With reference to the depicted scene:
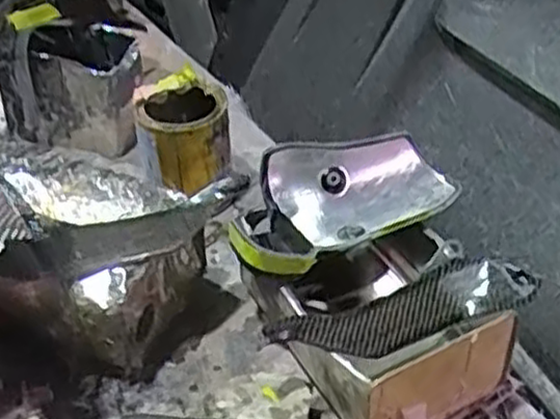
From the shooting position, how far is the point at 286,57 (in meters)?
1.819

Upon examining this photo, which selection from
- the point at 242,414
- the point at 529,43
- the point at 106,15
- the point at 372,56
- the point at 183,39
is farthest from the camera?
the point at 183,39

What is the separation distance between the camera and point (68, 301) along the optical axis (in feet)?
2.280

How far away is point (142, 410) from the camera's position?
71.2 cm

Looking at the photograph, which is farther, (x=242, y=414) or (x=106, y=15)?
(x=106, y=15)

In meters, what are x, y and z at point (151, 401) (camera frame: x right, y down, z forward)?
(-0.120, 0.179, 0.723)

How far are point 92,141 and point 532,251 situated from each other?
0.829 meters

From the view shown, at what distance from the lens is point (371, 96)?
1.652 meters

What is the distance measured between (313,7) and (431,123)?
0.384 m

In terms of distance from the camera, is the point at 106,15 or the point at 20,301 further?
the point at 106,15

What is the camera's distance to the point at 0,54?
36.92 inches

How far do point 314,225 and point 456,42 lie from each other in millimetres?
864

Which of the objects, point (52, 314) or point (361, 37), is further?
point (361, 37)

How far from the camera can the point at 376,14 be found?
62.13 inches

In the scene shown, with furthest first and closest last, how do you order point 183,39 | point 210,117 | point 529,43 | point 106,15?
point 183,39 > point 529,43 > point 106,15 > point 210,117

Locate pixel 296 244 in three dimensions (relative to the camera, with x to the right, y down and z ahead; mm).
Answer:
(15, 32, 710)

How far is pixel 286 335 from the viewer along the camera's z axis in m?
0.646

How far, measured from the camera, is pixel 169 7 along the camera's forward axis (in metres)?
2.209

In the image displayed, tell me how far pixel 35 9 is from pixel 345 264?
1.575 ft

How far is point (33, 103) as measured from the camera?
997mm

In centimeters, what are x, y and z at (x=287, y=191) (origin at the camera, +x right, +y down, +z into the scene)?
(0.7, -1.8, 74.5)

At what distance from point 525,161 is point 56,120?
2.785 ft

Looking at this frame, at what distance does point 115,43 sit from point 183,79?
0.493 feet
